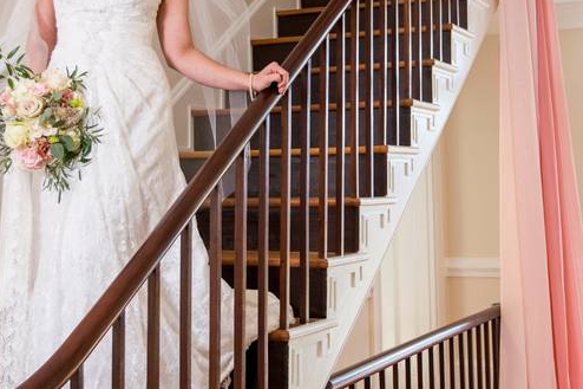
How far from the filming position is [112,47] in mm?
2431

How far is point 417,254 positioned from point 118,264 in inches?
152

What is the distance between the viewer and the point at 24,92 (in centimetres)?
219

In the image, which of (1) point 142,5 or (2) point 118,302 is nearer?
(2) point 118,302

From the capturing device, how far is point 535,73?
12.4 ft

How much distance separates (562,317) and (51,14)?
247 cm

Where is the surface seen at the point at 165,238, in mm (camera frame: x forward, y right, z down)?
(1939, -272, 93)

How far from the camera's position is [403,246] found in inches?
230

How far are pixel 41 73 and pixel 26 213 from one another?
38 centimetres

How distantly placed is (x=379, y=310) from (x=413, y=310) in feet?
1.63

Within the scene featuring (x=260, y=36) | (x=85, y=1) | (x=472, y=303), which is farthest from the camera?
(x=472, y=303)

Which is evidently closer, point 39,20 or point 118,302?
point 118,302

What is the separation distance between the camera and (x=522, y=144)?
3.72 m

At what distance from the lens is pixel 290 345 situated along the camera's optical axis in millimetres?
2464

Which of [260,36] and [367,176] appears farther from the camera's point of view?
[260,36]

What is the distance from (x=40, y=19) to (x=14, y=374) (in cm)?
100

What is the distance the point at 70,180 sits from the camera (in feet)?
7.63

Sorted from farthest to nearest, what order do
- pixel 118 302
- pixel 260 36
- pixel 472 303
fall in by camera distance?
pixel 472 303 > pixel 260 36 > pixel 118 302

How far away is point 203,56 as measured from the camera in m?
2.59

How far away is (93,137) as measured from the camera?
2287 mm

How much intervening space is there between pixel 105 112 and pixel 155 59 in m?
0.23

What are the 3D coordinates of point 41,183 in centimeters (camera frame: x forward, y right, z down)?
(240, -67, -3)

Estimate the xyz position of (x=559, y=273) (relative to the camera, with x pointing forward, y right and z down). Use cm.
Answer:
(376, 117, 34)
